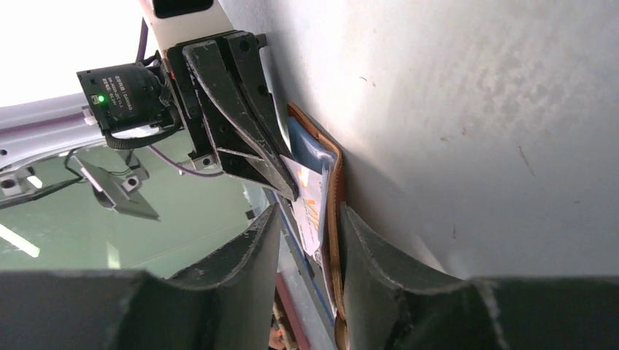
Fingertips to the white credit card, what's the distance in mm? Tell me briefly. It's 47 millimeters.
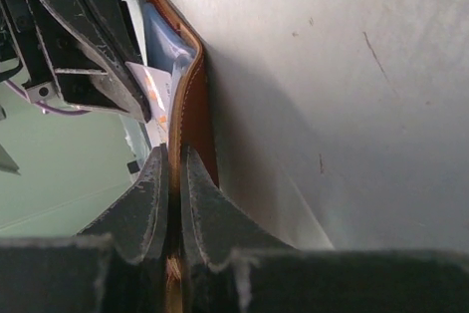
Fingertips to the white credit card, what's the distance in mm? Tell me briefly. It's 63 millimeters.
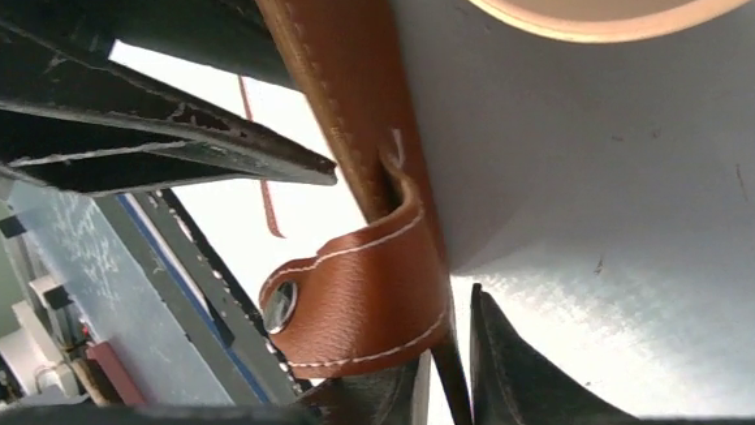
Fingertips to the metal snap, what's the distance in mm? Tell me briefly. It's 54 millimeters.
